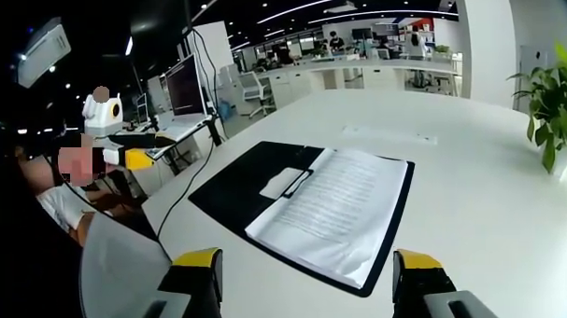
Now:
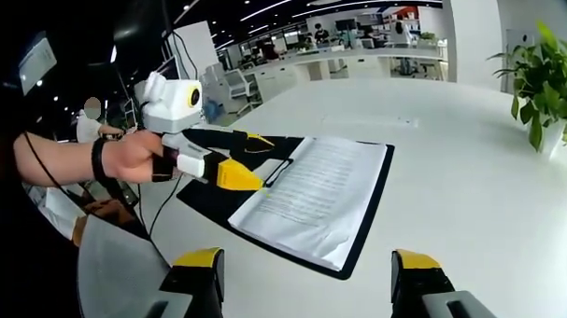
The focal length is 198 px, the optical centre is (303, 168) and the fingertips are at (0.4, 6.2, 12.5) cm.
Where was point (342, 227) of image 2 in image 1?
[364, 245]
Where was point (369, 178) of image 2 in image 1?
[391, 195]
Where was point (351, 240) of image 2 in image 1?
[373, 258]
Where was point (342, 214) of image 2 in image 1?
[364, 232]
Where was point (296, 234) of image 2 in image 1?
[318, 250]
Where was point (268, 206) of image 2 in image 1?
[288, 218]
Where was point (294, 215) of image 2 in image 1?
[316, 230]
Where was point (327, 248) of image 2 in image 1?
[350, 266]
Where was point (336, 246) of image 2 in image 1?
[359, 265]
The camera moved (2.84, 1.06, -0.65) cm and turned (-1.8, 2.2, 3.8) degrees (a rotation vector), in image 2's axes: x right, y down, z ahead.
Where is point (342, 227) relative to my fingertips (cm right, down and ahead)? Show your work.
In image 1: (364, 245)
Lens distortion: too large to triangulate
Estimated depth ≈ 26.7 cm
Right of the camera ≈ 5.4 cm
Down from the camera ≈ 8.4 cm
Offset = (right, down, depth) − fingertips = (5.4, 8.4, 26.7) − (0.4, 6.2, 12.5) = (5.0, 2.2, 14.2) cm
Is that point where the fingertips would close? no
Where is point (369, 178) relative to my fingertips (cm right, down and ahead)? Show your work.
In image 1: (391, 195)
Lens distortion: too large to triangulate
Estimated depth ≈ 34.5 cm
Right of the camera ≈ 11.9 cm
Down from the camera ≈ 1.8 cm
Offset = (right, down, depth) − fingertips = (11.9, 1.8, 34.5) − (0.4, 6.2, 12.5) = (11.5, -4.4, 22.0) cm
Is that point where the fingertips would close? no
